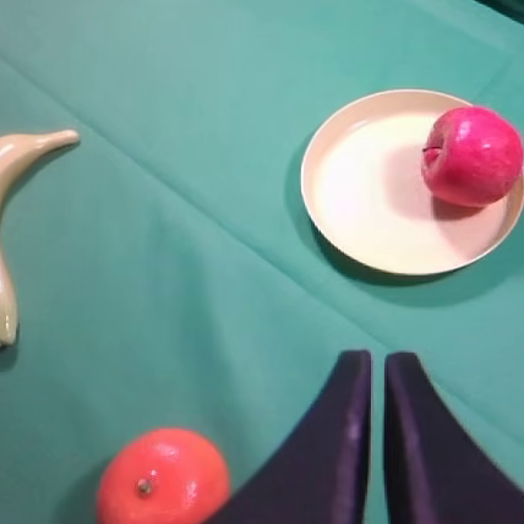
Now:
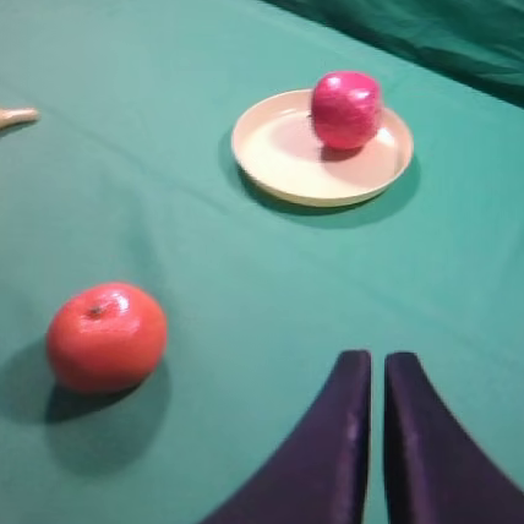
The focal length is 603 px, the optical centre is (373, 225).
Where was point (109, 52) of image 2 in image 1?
[157, 28]
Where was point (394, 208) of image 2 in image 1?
[501, 273]
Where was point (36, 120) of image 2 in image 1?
[77, 143]
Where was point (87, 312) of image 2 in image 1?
[136, 490]
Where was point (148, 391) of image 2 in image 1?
out of view
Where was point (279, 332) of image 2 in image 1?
hidden
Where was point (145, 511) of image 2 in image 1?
out of view
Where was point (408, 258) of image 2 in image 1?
[517, 354]
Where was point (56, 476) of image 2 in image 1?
out of view
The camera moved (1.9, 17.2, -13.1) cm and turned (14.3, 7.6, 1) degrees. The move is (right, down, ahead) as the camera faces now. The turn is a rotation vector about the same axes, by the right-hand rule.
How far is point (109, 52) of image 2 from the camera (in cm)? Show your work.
In image 1: (157, 28)
Lens distortion: small
Without the rotation = (157, 28) rotated by (-14.3, -7.6, -1) degrees = (72, 183)
Shift in y = 183 - 52 = 131 px
Pixels from centre = 183 - 225 = -42 px
Depth = (focal length × move down - pixels from centre × move ahead) / shift = (603 × 17.2 - (-42) × (-13.1)) / 131 = (10371.6 - 550.2) / 131 = 9821.4 / 131 = 75.0 cm
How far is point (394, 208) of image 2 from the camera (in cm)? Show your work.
In image 1: (501, 273)
Lens distortion: small
Without the rotation = (501, 273) rotated by (-14.3, -7.6, -1) degrees = (425, 427)
Shift in y = 427 - 208 = 219 px
Pixels from centre = 427 - 225 = 202 px
Depth = (focal length × move down - pixels from centre × move ahead) / shift = (603 × 17.2 - 202 × (-13.1)) / 219 = (10371.6 - (-2646.2)) / 219 = 13017.8 / 219 = 59.4 cm
